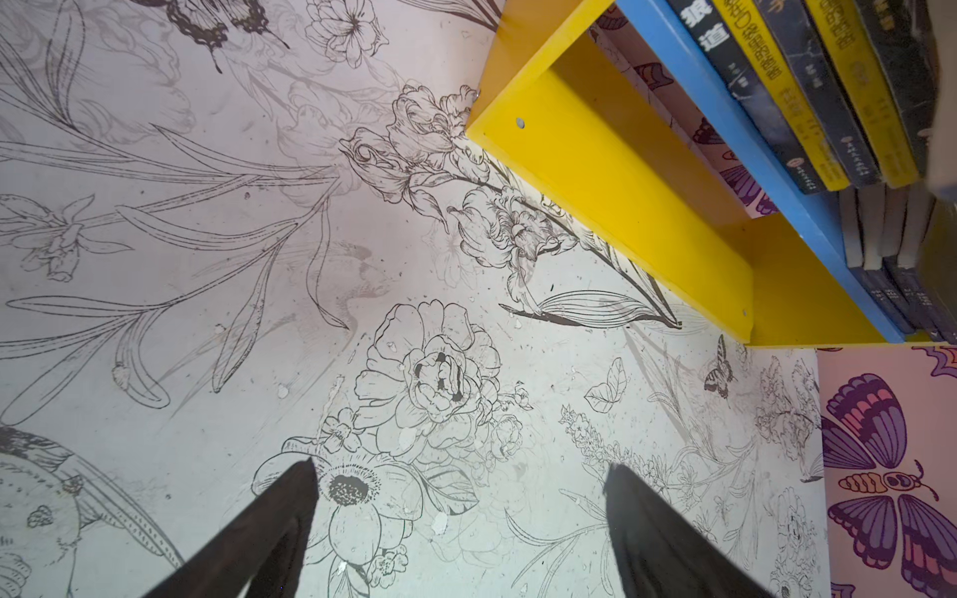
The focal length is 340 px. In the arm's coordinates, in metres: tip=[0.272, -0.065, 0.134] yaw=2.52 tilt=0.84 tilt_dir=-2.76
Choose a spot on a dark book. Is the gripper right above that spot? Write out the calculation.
Dark book: pixel (706, 30)
Where the gripper would land: (346, 426)
Gap right in the image ~ 0.137 m
Gap up in the image ~ 0.194 m
Image right, in the arm's axes = (cos(yaw), sin(yaw)) = (cos(2.52), sin(2.52)) = (-0.813, 0.582)
Image up, in the arm's axes = (-sin(yaw), cos(yaw)) = (-0.582, -0.813)
Move = gap right * image right + gap up * image up = 0.137 * (-0.813, 0.582) + 0.194 * (-0.582, -0.813) = (-0.224, -0.078) m
New position = tip + move = (0.272, -0.065) + (-0.224, -0.078) = (0.048, -0.143) m
Length of the move = sqrt((-0.224)**2 + (-0.078)**2) = 0.237 m
Lined up (within 0.02 m)? 0.237 >= 0.02, so no
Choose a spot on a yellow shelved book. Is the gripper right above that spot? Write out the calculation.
Yellow shelved book: pixel (762, 44)
Where the gripper would land: (346, 426)
Gap right in the image ~ 0.159 m
Gap up in the image ~ 0.184 m
Image right, in the arm's axes = (cos(yaw), sin(yaw)) = (cos(2.52), sin(2.52)) = (-0.813, 0.582)
Image up, in the arm's axes = (-sin(yaw), cos(yaw)) = (-0.582, -0.813)
Move = gap right * image right + gap up * image up = 0.159 * (-0.813, 0.582) + 0.184 * (-0.582, -0.813) = (-0.236, -0.057) m
New position = tip + move = (0.272, -0.065) + (-0.236, -0.057) = (0.036, -0.122) m
Length of the move = sqrt((-0.236)**2 + (-0.057)**2) = 0.243 m
Lined up (within 0.02 m)? 0.243 >= 0.02, so no
